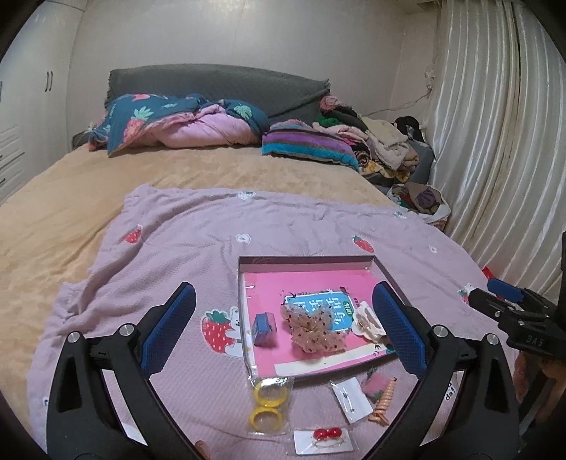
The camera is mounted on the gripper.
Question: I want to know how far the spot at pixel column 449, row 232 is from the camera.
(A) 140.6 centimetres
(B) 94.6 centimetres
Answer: (A) 140.6 centimetres

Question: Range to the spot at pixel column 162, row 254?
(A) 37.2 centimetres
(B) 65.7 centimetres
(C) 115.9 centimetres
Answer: (A) 37.2 centimetres

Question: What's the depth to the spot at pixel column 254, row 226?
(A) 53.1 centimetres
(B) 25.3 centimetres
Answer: (A) 53.1 centimetres

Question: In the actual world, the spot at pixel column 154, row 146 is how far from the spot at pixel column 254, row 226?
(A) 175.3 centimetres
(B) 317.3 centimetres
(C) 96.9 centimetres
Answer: (C) 96.9 centimetres

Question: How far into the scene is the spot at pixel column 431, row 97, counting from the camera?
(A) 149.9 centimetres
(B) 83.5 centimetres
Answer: (A) 149.9 centimetres

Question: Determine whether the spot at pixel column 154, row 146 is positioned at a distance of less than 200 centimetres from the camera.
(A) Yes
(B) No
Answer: (A) Yes

